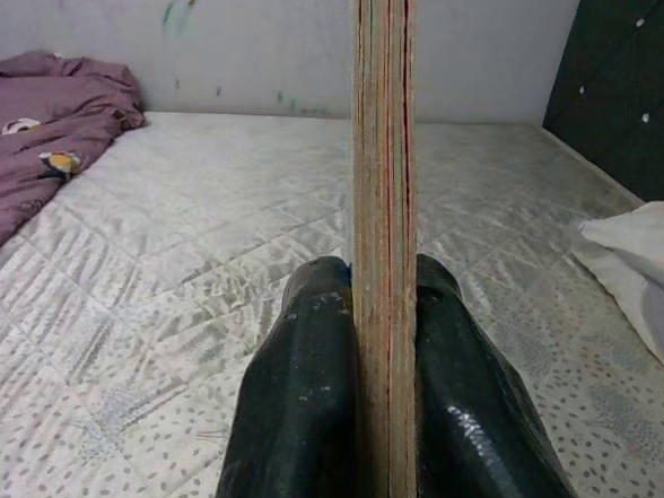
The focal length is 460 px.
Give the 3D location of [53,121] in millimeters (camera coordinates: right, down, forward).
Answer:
(-686, -315, 1137)

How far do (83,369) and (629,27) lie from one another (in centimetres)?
131.7

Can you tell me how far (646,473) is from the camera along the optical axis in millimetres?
477

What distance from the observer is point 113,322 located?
2.061 ft

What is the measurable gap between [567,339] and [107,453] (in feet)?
1.96

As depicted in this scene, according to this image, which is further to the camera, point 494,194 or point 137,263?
point 494,194

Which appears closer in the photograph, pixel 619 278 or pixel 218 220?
pixel 619 278

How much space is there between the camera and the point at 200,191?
0.96 m

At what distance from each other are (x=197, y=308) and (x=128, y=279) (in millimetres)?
135

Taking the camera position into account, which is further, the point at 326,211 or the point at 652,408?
the point at 326,211

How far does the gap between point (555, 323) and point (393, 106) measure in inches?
27.35

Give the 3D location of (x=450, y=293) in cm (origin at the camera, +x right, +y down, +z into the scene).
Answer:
(1.9, 0.7, 7.2)

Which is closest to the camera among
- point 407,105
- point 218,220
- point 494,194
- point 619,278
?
point 407,105

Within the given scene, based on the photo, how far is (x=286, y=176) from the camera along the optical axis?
103.7 cm

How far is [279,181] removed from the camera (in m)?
1.01

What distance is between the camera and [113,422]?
50.0 centimetres

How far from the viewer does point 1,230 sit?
78.2cm

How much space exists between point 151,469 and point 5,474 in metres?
0.14

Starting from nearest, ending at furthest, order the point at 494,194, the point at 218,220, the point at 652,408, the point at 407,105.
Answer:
the point at 407,105 < the point at 652,408 < the point at 218,220 < the point at 494,194

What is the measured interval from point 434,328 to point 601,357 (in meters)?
0.67

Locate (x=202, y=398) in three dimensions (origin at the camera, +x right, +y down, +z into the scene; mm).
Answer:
(-150, 172, 531)

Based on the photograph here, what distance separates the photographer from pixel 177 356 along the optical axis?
1.911 ft

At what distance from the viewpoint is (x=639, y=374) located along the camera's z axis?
599mm
